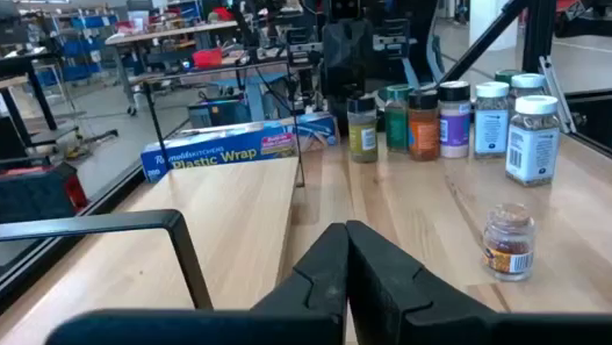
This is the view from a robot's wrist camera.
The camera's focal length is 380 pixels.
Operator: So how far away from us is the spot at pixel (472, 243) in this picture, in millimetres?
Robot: 383
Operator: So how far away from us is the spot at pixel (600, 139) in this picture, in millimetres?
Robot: 731
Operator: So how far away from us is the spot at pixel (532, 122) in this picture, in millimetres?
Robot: 442
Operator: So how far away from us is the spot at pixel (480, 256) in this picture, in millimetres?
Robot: 362
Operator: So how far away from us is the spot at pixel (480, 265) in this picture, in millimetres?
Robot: 350
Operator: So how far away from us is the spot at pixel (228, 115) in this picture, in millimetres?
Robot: 2423
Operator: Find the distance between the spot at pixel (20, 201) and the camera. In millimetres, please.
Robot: 2166
